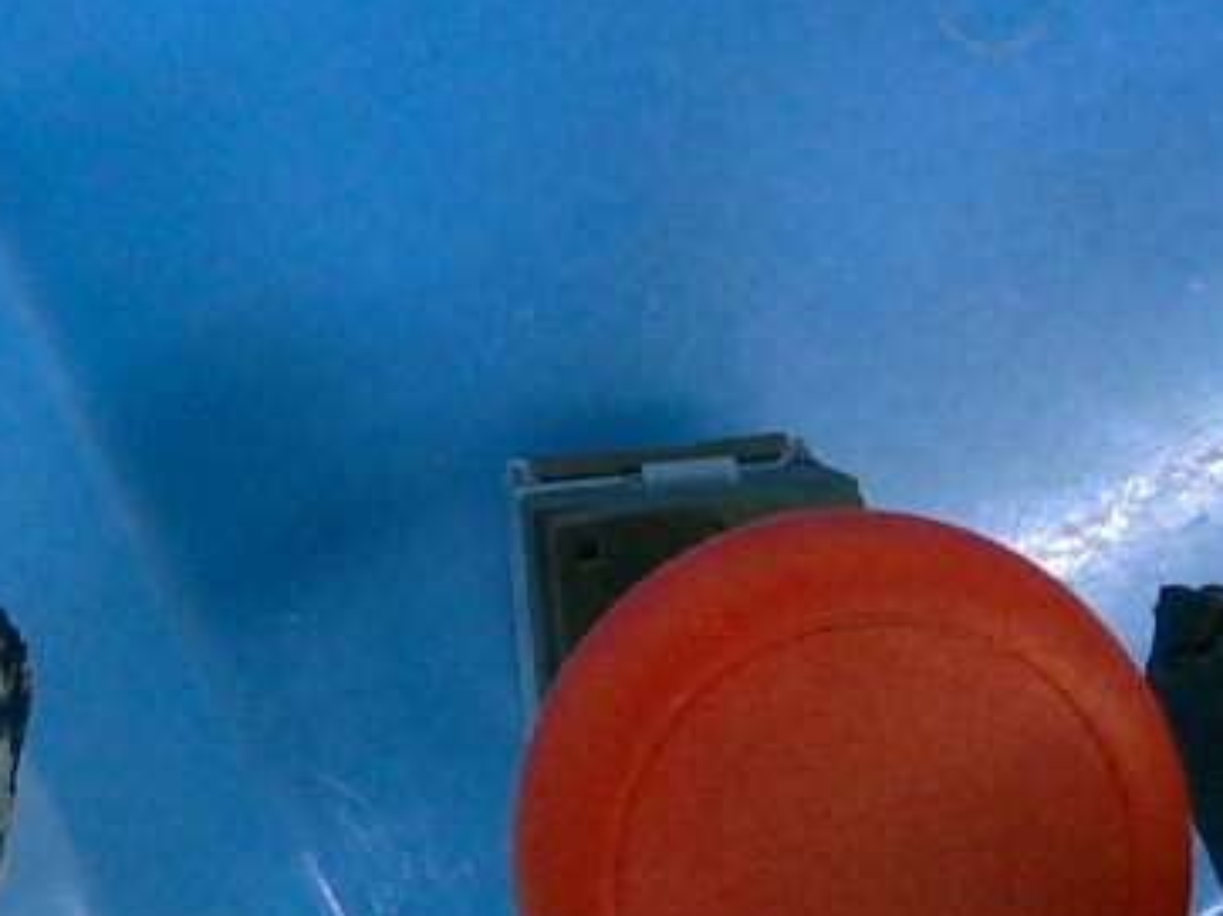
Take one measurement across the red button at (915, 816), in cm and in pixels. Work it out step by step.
Real size ≈ 3.8 cm
Endpoints: (518, 816), (1187, 816)
Apparent size = 1187 - 518 = 669 px
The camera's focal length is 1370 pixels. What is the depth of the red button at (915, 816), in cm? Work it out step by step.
Depth = focal length · real size / apparent size = 1370 · 3.8 / 669 = 7.8 cm
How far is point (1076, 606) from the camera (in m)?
0.077
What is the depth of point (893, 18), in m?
0.149
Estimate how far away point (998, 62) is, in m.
0.150
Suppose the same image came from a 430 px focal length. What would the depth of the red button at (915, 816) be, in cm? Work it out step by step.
Depth = focal length · real size / apparent size = 430 · 3.8 / 669 = 2.4 cm
